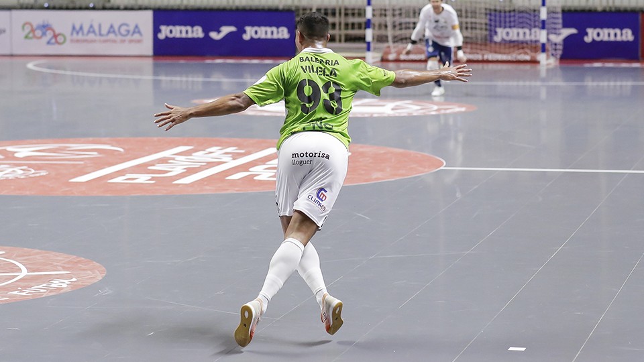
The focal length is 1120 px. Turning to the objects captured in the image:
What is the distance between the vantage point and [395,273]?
7.69 metres

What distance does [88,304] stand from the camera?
6.86 metres

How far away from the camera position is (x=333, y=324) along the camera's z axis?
600 centimetres

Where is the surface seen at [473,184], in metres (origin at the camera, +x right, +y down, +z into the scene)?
(1.54, 0.04, 11.35)

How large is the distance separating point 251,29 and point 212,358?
1033 inches

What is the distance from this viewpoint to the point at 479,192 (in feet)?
35.8

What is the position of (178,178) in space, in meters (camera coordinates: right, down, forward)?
(-1.51, -0.02, 11.77)

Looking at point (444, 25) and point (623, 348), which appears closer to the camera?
point (623, 348)

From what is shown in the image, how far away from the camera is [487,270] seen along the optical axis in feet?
25.5

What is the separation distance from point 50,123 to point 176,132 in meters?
2.23

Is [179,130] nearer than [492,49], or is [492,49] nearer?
[179,130]

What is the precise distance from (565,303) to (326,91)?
203cm

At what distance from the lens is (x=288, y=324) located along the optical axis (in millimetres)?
6469

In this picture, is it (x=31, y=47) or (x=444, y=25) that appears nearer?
(x=444, y=25)

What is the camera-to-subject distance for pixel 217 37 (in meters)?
31.7

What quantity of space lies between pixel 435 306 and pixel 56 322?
2255 millimetres

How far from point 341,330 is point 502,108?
12814 mm

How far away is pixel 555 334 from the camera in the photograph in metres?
6.21

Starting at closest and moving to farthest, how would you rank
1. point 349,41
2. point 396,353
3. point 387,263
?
point 396,353, point 387,263, point 349,41

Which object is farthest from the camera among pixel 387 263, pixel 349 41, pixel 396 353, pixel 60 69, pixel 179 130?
pixel 349 41

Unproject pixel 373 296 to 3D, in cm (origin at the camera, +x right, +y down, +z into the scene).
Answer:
(32, 73, 708)

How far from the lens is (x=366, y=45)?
2859 centimetres

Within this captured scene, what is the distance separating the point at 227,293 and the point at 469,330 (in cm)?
166
